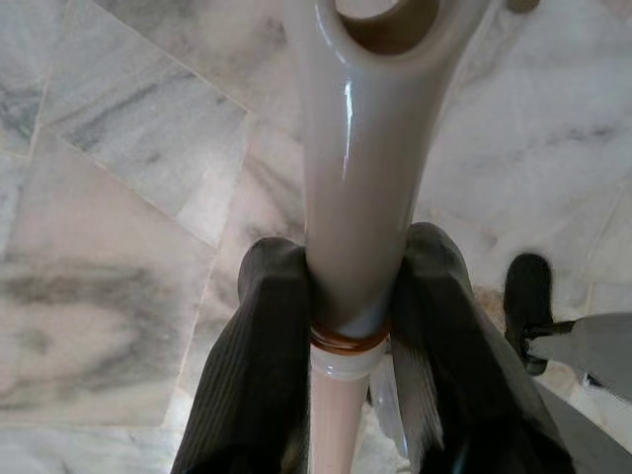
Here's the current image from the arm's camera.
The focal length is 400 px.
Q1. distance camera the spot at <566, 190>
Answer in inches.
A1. 24.7

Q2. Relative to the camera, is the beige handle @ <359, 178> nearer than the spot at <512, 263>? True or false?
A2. true

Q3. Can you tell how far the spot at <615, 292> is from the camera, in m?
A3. 0.643

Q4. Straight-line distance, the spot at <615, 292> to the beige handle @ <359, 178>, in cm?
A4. 75.2

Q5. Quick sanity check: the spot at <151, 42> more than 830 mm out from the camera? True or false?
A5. false

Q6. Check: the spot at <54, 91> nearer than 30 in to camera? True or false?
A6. true

